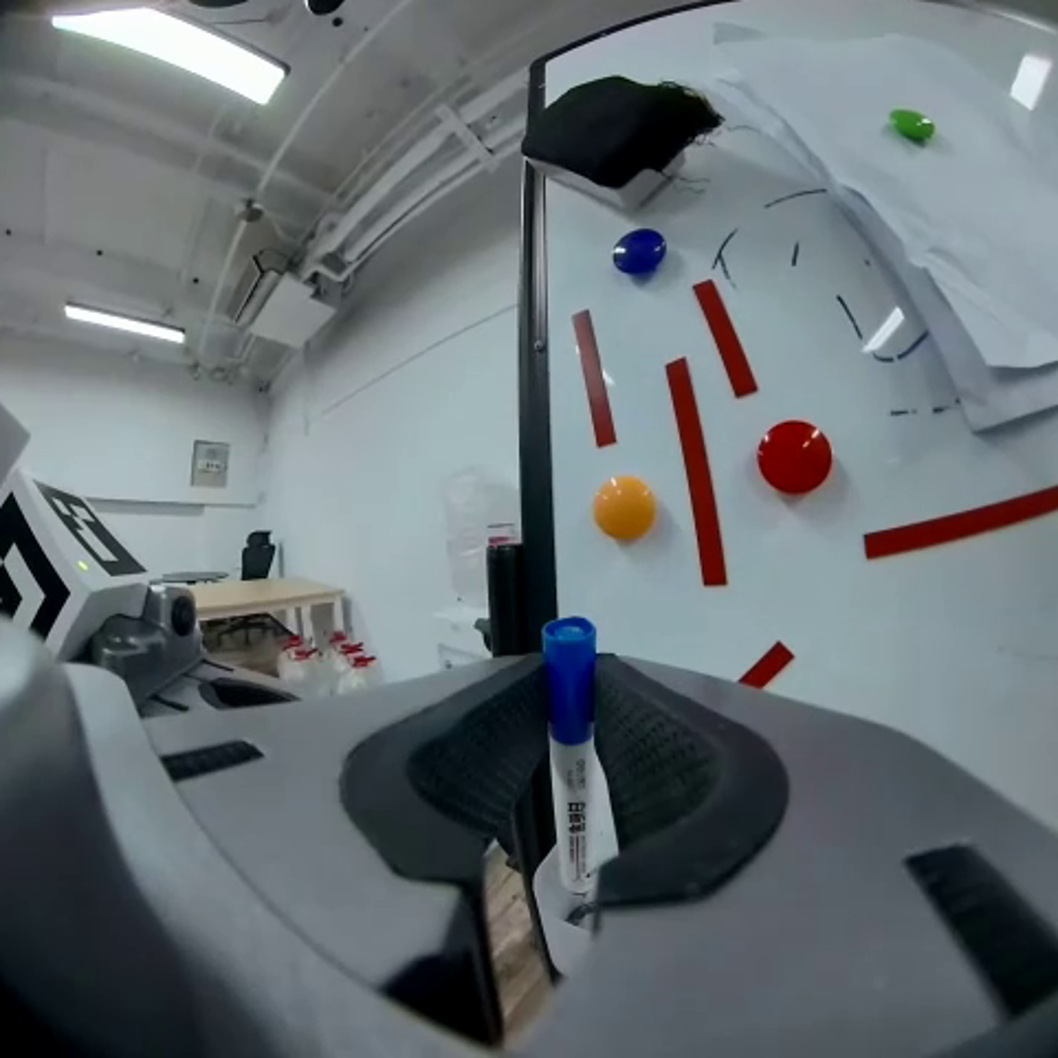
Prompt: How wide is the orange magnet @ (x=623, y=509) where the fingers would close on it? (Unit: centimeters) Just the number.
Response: 2.7

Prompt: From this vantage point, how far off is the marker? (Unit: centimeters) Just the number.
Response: 10.4

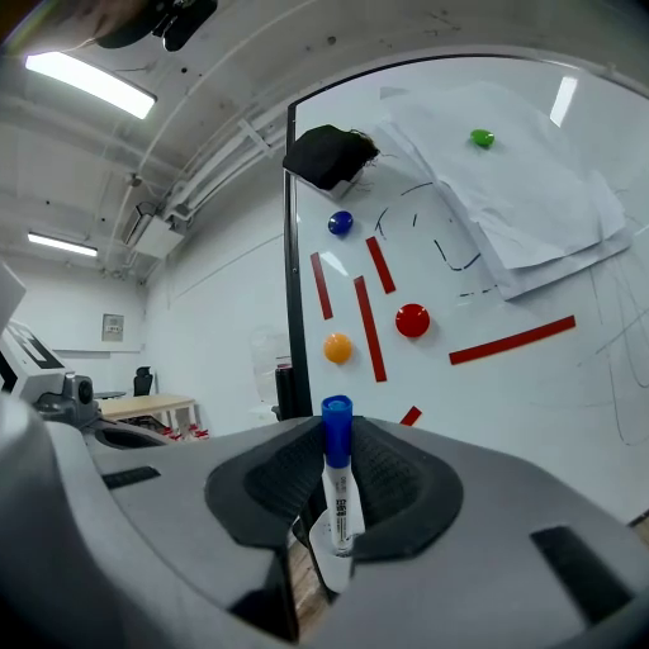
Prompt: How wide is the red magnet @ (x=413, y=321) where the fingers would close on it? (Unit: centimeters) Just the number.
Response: 2.9

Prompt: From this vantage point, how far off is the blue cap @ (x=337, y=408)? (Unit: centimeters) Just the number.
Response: 10.1

